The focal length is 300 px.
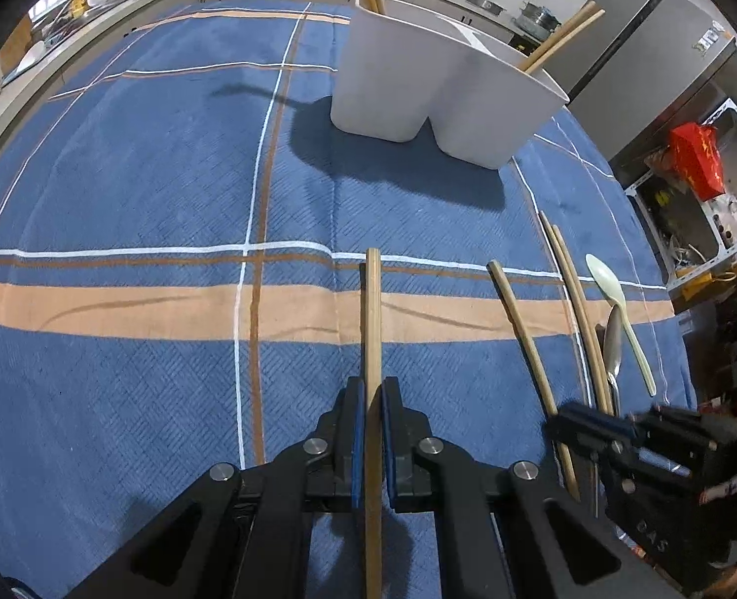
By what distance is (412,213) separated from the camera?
174mm

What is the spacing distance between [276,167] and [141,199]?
83 millimetres

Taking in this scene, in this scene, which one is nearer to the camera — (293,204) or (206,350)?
(206,350)

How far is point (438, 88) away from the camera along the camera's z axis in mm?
150

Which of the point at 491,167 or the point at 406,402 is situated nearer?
the point at 406,402

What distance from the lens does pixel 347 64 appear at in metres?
0.14

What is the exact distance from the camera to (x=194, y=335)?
11.5cm

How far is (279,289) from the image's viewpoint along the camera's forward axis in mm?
134

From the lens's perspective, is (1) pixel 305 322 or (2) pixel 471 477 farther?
(1) pixel 305 322

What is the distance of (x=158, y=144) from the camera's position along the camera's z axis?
5.62 inches

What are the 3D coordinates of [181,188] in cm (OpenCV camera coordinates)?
(-10.4, -6.2, 13.8)

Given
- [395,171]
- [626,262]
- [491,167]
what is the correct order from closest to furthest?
[395,171] < [491,167] < [626,262]

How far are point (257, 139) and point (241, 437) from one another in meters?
0.17

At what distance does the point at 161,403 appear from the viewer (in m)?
0.10

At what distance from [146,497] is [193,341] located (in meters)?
0.08

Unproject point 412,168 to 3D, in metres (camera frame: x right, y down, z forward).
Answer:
(0.030, -0.090, 0.192)

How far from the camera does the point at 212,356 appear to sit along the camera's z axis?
11.4cm

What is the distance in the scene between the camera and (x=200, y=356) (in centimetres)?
11.3

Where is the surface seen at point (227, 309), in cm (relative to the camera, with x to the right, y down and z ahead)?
(-6.2, 0.4, 12.4)

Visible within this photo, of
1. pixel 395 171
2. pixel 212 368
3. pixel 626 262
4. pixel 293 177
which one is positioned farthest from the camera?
pixel 626 262

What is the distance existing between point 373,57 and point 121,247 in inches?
6.62

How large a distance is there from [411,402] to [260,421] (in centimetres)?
6.7

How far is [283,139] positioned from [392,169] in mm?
74
